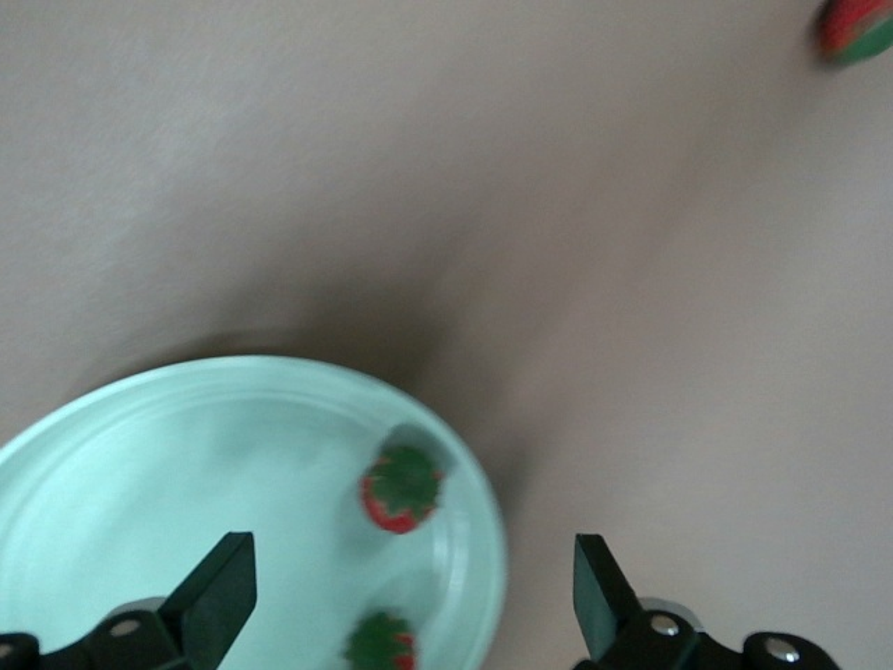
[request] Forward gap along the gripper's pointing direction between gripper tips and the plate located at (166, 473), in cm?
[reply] 3.2
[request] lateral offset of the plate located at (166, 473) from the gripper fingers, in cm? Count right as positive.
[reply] -9.3
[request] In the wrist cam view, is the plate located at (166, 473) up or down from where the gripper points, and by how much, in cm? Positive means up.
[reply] +1.1
